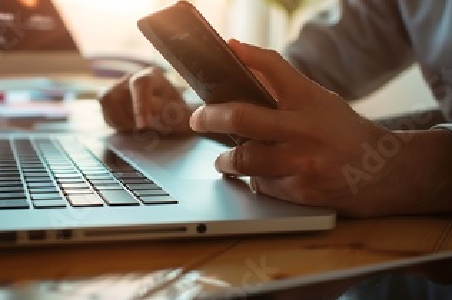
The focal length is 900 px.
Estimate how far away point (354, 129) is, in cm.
59.7
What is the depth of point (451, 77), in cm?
98.5
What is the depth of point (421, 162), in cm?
61.5
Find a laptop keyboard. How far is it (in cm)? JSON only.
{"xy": [57, 177], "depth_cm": 65.0}
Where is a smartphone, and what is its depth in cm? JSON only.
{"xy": [202, 56], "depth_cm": 58.9}
